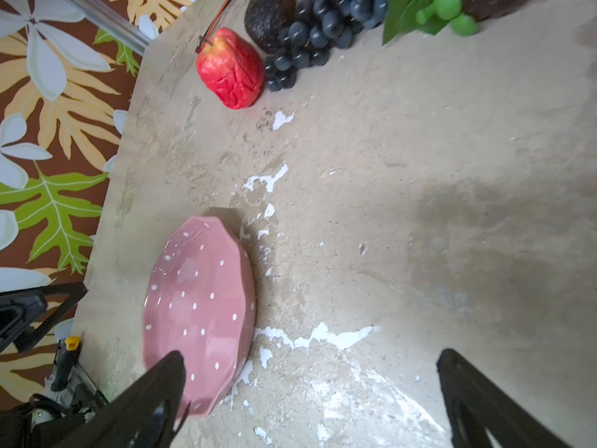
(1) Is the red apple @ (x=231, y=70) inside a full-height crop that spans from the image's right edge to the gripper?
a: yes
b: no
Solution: b
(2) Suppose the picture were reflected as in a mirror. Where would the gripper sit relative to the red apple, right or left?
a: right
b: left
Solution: b
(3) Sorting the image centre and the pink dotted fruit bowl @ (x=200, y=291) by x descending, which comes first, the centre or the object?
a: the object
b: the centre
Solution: b
